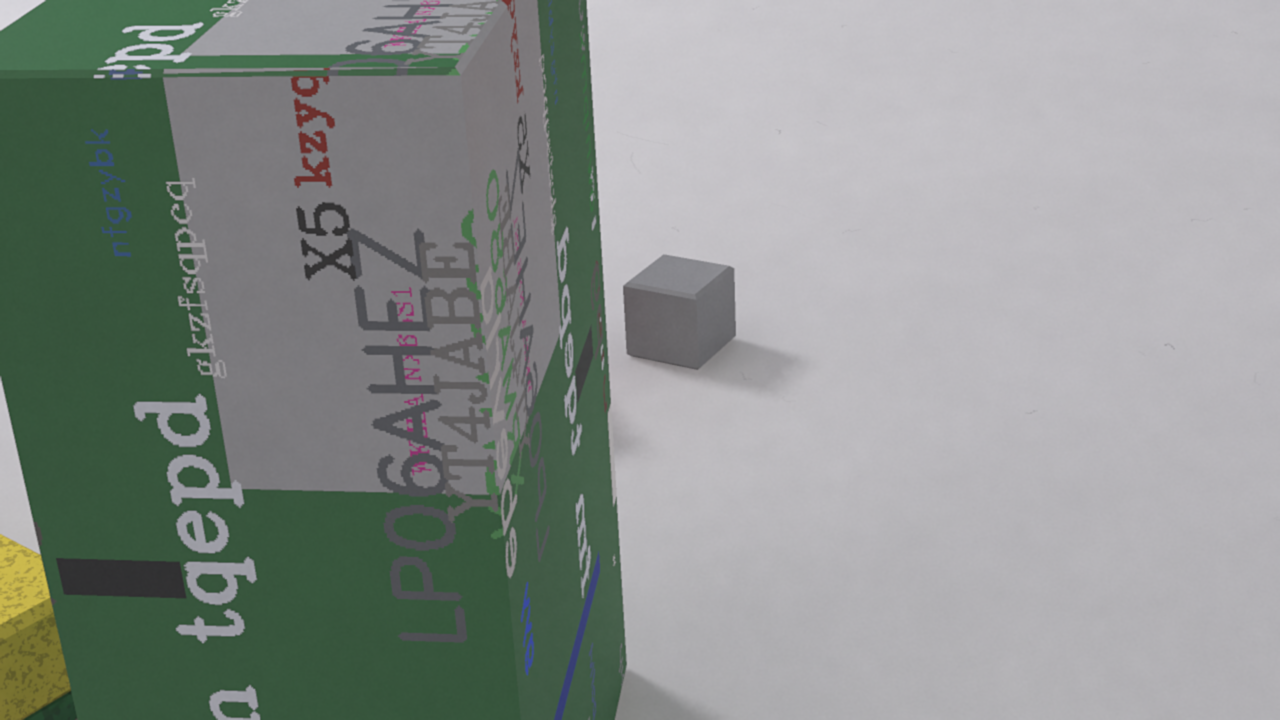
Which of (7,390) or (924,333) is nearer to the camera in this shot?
(7,390)

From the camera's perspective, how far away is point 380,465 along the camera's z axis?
24.5 centimetres

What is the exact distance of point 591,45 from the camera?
754mm

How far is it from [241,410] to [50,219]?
1.35 inches

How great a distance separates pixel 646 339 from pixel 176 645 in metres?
0.242

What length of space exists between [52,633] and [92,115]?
0.513ft

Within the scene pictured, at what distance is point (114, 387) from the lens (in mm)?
244

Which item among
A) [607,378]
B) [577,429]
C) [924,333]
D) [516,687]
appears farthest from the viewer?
[924,333]

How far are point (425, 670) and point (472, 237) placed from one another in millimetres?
67

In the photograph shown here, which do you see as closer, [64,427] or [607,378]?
[64,427]

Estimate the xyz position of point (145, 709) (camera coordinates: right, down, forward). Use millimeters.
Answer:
(-72, 51, 269)

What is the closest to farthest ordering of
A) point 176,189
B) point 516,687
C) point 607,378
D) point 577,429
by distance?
point 176,189 → point 516,687 → point 577,429 → point 607,378

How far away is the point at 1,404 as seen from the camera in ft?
1.601

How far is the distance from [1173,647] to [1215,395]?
0.112 metres

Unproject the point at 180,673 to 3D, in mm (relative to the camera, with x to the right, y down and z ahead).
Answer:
(-66, 45, 265)

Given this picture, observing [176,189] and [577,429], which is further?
[577,429]

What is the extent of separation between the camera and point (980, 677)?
14.25 inches

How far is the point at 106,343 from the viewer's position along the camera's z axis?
0.242 m

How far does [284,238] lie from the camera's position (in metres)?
0.231

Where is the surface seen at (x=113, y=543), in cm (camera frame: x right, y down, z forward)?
(-7.3, 2.5, 25.6)

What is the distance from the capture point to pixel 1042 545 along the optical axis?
403mm

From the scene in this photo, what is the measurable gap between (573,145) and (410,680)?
0.091m

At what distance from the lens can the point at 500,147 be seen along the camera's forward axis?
0.242m
